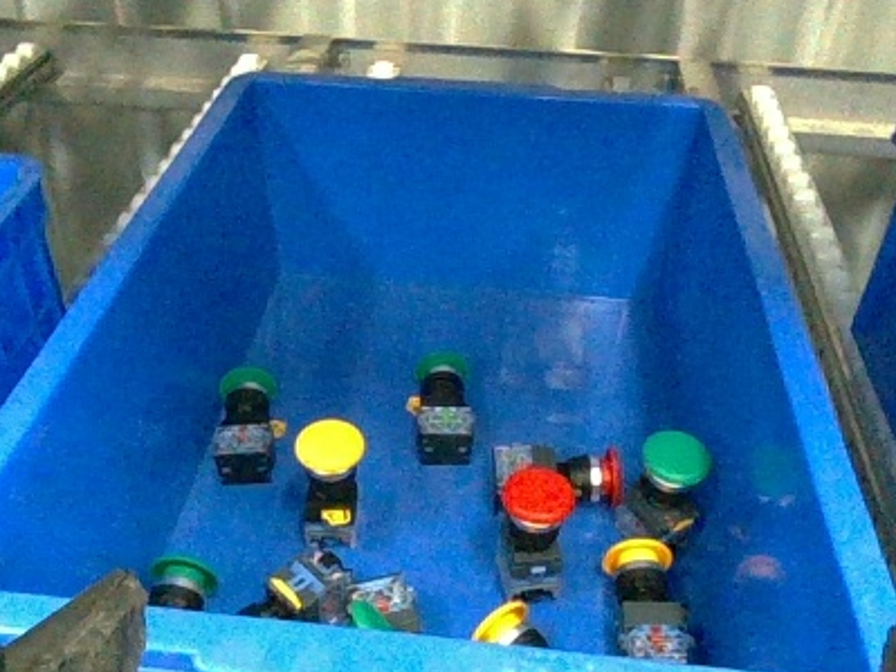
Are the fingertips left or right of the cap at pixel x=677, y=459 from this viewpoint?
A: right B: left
B
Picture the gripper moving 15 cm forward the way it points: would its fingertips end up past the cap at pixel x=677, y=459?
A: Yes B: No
B
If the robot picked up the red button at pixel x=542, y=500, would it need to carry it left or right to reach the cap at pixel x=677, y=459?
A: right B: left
A
